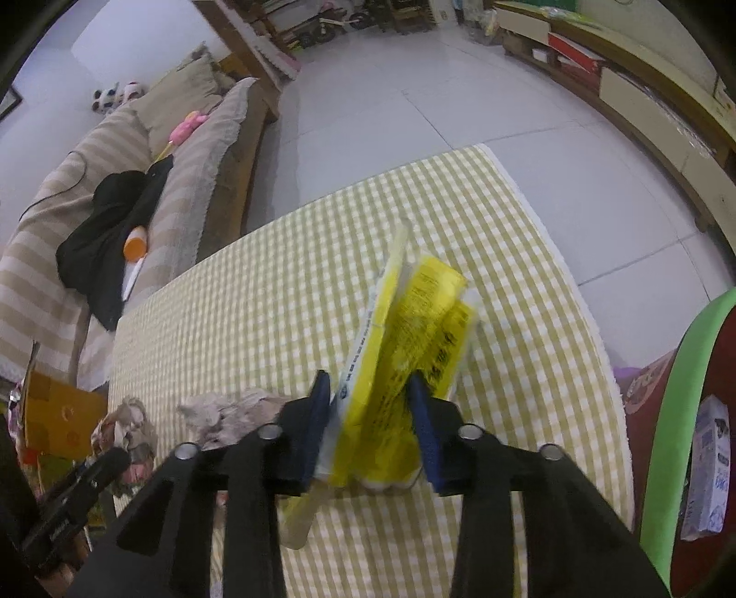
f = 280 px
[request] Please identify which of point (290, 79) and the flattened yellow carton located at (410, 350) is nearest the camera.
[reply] The flattened yellow carton located at (410, 350)
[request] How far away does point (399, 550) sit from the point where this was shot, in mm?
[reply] 118 millimeters
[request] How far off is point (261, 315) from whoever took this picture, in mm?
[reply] 215 millimeters
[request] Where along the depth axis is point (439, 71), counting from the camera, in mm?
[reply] 1135 millimeters
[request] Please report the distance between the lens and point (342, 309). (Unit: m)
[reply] 0.191 meters
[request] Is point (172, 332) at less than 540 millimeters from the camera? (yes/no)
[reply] Yes
